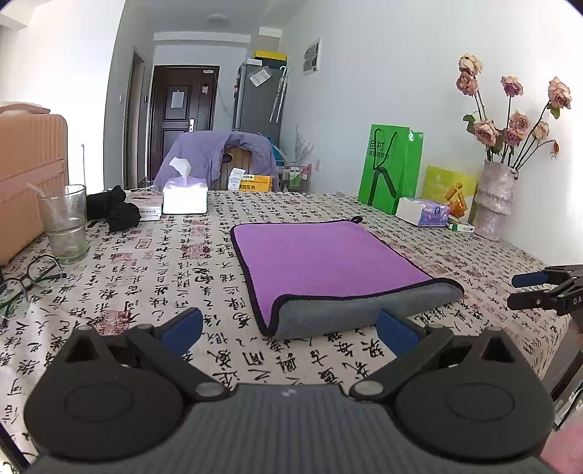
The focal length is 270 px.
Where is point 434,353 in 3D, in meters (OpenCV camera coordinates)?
(0.045, 0.034, 0.071)

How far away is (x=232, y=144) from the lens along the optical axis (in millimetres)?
1175

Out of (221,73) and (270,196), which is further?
(221,73)

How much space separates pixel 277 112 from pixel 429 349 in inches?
135.15

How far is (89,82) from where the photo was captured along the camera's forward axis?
182.3 cm

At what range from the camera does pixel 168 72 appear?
376.1cm

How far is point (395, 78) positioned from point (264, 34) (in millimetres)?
3026

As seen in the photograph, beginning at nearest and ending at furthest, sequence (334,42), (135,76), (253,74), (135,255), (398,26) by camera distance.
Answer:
(135,255)
(398,26)
(334,42)
(253,74)
(135,76)

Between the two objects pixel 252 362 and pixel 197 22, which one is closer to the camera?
pixel 252 362

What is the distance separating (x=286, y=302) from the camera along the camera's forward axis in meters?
0.28

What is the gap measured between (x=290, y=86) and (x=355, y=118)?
5.307ft

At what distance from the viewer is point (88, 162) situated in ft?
7.12

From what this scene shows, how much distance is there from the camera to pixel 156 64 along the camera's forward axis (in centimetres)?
361.8

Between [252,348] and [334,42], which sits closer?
[252,348]

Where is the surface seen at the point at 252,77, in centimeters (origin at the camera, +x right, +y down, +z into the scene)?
(-44.7, -197.1, 280.8)

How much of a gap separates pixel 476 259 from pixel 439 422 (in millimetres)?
625

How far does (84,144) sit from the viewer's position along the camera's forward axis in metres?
2.08

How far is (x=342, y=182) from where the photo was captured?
186.0cm

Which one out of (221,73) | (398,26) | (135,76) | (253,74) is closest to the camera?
(398,26)

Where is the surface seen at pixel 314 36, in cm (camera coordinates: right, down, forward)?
(24.2, -200.8, 209.4)

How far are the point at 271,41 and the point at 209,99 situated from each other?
1614mm

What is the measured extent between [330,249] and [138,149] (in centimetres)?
426.2

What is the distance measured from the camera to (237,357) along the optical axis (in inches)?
8.95
